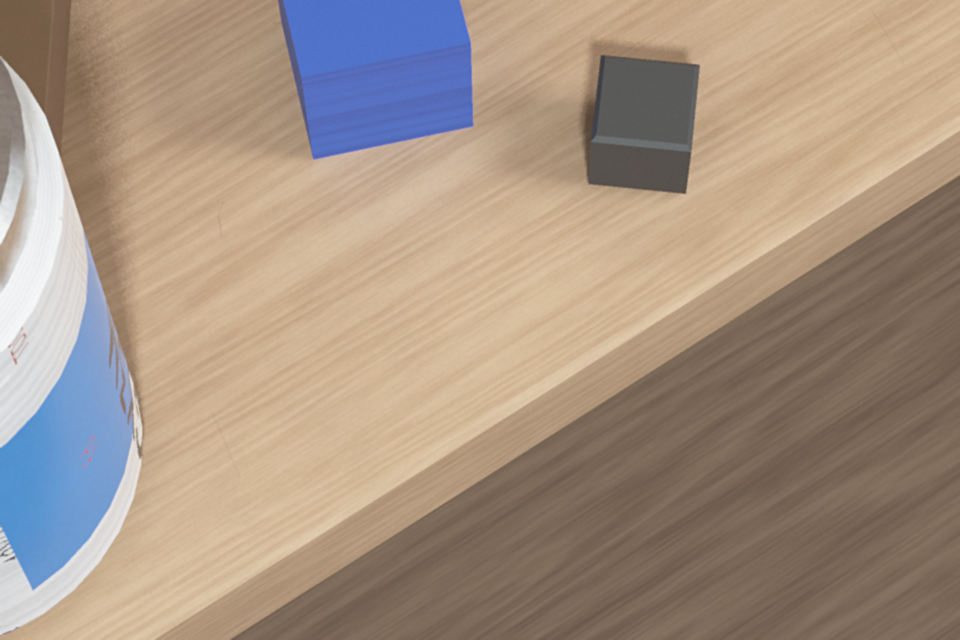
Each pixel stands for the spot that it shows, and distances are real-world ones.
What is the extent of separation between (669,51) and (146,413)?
14.1cm

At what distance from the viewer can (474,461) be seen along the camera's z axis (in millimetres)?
567

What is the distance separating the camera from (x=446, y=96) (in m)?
0.569

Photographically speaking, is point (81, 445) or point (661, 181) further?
point (661, 181)

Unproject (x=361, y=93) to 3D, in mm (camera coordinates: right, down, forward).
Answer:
(-25, -47, 559)

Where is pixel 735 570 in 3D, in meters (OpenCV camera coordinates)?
(0.143, 0.140, 1.493)

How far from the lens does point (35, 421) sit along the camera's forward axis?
0.467 m

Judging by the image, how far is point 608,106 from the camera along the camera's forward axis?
0.561 metres

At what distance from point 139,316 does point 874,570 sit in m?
0.982

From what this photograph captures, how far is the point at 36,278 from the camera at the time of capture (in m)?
0.443

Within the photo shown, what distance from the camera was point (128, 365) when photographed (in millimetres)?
561

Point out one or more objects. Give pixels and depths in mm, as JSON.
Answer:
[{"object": "block", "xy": [643, 124], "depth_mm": 559}]

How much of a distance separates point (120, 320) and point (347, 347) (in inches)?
1.91

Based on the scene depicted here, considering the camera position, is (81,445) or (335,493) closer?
(81,445)

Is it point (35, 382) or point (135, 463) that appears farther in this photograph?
point (135, 463)

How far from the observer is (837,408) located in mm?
1533

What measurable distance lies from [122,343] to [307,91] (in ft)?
0.217

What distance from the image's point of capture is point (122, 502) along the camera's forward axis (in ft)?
1.753
